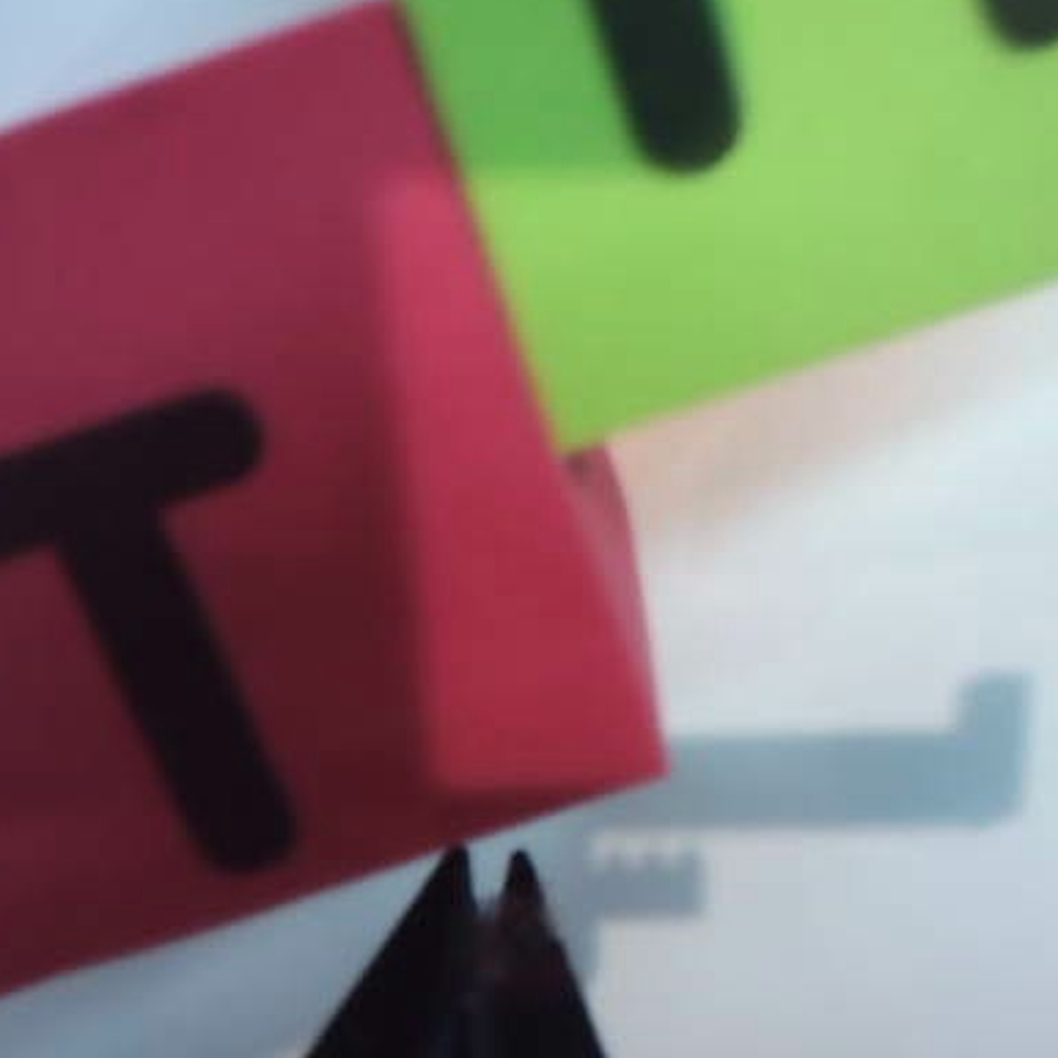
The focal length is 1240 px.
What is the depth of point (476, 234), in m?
0.07
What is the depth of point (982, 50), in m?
0.07
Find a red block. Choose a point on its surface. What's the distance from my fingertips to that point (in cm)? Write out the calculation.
Where the fingertips would meet: at (484, 901), depth ~ 9.5 cm
Red block: at (163, 561), depth ~ 7.8 cm
Forward = object depth - fingertip depth = 7.8 - 9.5 = -1.7 cm
Right of the fingertips ~ -1.8 cm
Down from the fingertips ~ -2.8 cm
Straight-line distance = sqrt(forward**2 + right**2 + down**2) = sqrt((-1.7)**2 + (-1.8)**2 + (-2.8)**2) = 3.7 cm
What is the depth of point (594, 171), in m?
0.07
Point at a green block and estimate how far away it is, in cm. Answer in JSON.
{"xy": [921, 163], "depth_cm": 7.4}
